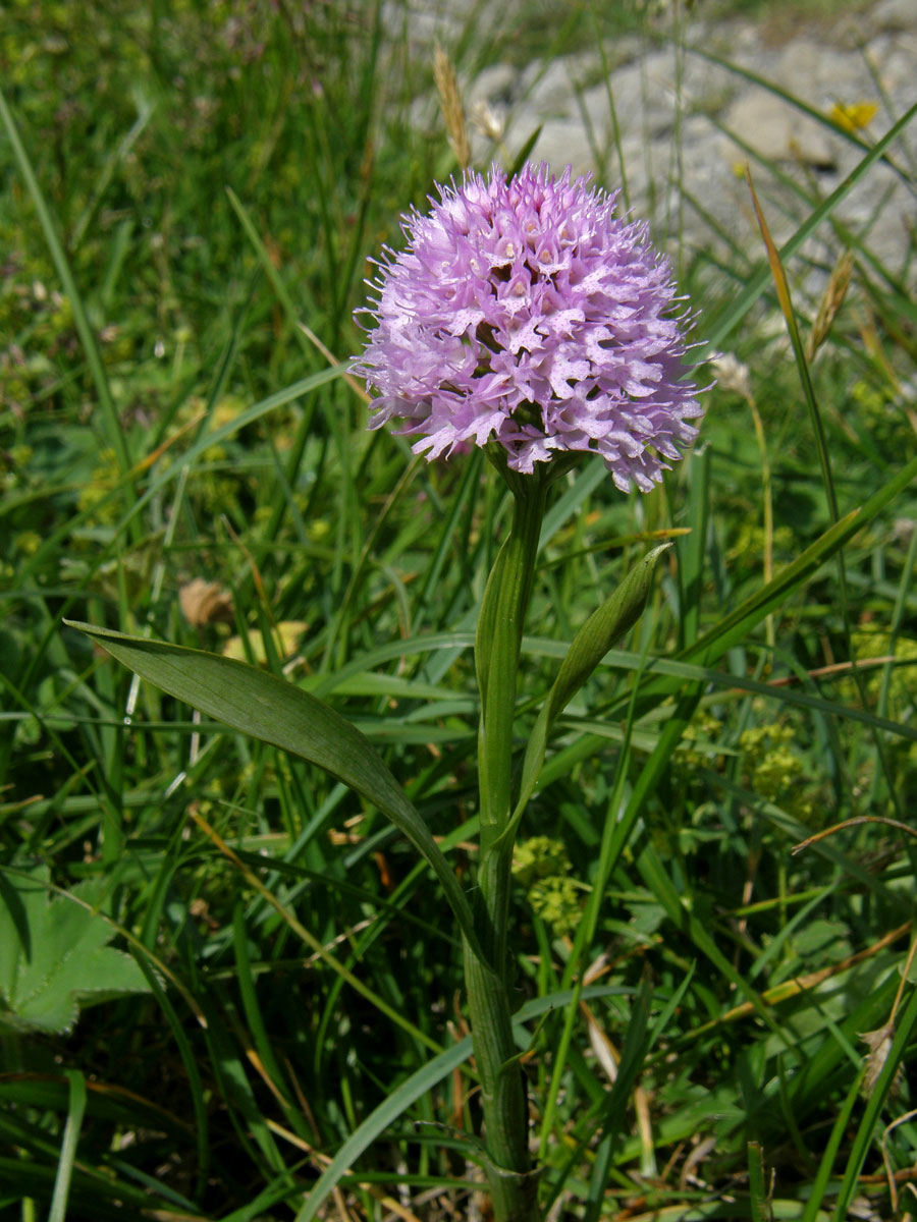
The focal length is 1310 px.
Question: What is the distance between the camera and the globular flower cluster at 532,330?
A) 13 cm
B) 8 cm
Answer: A)

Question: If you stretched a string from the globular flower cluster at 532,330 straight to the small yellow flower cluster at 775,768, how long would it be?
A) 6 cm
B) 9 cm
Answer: B)

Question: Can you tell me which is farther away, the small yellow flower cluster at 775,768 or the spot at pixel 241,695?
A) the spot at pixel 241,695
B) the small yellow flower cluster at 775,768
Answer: B)

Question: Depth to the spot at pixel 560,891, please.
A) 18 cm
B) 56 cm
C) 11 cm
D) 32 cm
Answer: A)

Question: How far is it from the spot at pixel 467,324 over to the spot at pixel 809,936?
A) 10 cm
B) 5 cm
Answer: A)

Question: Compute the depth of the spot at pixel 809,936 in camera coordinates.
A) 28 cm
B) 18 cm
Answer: B)

